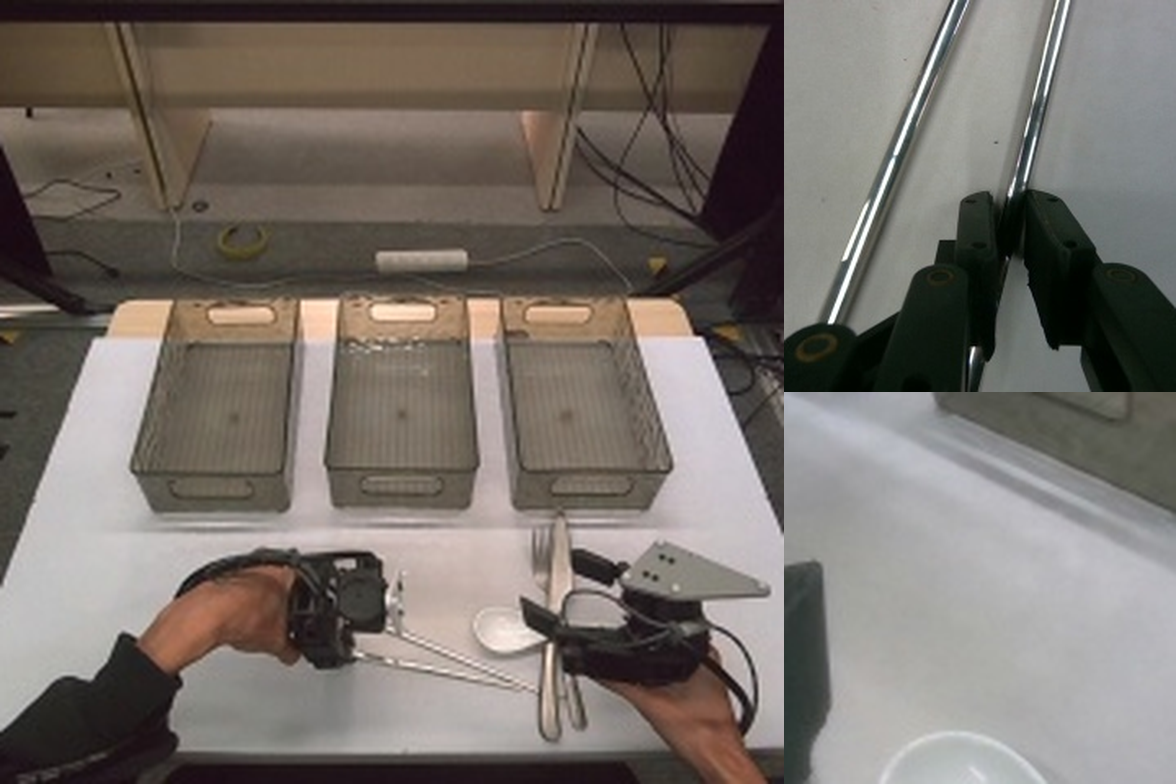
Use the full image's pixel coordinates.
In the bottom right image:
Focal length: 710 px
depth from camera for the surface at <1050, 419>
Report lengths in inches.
About 11.1 in.
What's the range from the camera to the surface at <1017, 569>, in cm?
The surface at <1017, 569> sits about 25.6 cm away.
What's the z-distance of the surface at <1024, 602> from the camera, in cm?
24.5 cm.
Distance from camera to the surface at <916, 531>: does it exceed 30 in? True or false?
False.
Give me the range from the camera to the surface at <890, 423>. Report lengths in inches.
Estimated at 13.2 in.
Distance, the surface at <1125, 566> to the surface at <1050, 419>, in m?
About 0.071 m, straight-line.
